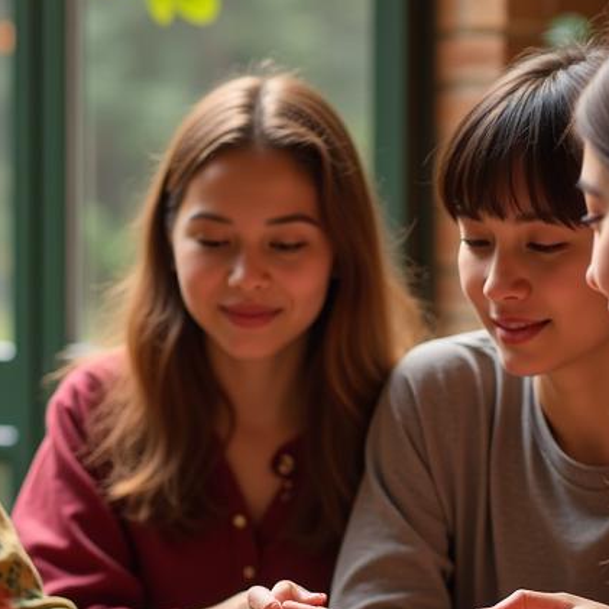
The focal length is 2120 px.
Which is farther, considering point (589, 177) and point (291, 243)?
point (291, 243)

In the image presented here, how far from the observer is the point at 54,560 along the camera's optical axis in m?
2.75

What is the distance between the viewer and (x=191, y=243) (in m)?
2.78

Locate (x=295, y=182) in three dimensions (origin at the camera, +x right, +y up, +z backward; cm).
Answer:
(-1, 16, -278)

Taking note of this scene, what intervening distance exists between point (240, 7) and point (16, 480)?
1.31 metres

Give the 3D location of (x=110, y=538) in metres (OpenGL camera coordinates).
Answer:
(-0.25, -0.31, -2.77)

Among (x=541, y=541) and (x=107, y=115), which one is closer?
(x=541, y=541)

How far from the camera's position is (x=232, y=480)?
9.18 ft

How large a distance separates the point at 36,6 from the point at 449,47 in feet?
3.28

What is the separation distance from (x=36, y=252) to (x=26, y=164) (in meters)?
0.20

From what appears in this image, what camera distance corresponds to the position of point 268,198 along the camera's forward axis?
276 cm

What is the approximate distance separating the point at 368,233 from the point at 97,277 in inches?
79.2

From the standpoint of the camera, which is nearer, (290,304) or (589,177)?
(589,177)

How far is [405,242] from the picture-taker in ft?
14.0

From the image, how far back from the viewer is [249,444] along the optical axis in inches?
112

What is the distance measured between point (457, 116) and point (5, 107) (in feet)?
4.25

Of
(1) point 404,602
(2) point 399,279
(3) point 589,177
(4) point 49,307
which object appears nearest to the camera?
(3) point 589,177

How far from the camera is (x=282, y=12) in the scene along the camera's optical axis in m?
4.98

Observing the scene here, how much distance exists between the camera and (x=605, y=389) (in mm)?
2523

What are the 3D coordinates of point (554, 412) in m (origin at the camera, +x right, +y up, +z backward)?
(0.30, -0.13, -2.57)

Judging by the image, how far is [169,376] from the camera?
111 inches

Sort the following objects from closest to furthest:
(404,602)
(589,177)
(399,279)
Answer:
(589,177), (404,602), (399,279)

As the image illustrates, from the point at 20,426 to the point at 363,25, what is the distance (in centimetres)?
115
